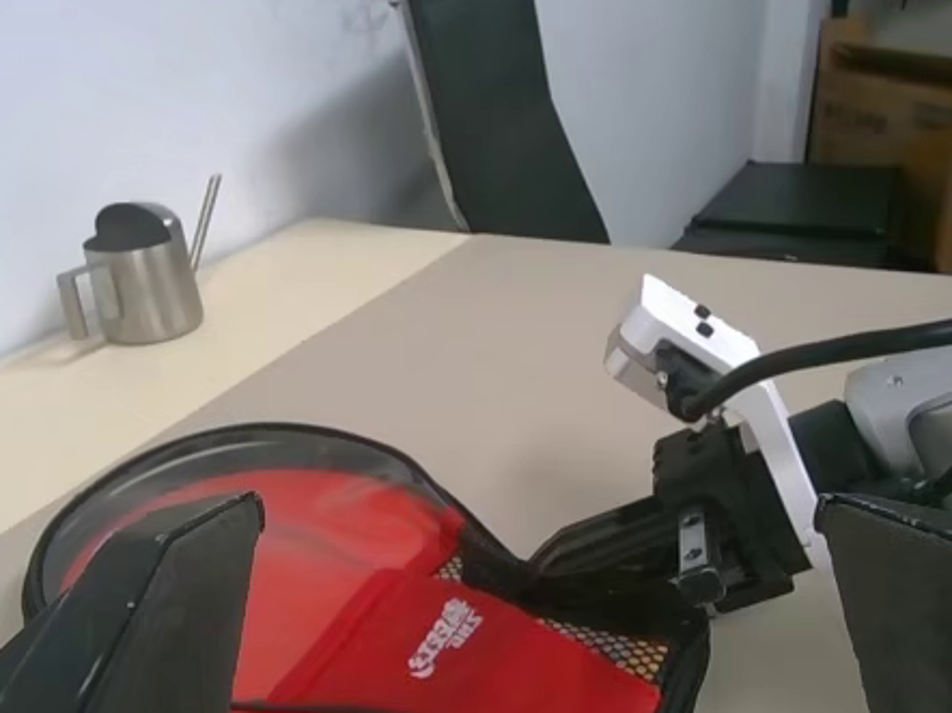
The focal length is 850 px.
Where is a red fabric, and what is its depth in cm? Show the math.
Pixel: (485, 675)
Edge pixels: (326, 633), (656, 709)
Size in the image = sqrt((656 - 326)^2 + (709 - 633)^2) = 339 px
Physical size ≈ 13.1 cm
Distance = focal length * physical size / size in the image = 850 * 13.1 / 339 = 32.8 cm
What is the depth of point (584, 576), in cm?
33.1
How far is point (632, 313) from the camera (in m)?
0.284
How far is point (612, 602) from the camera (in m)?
0.332
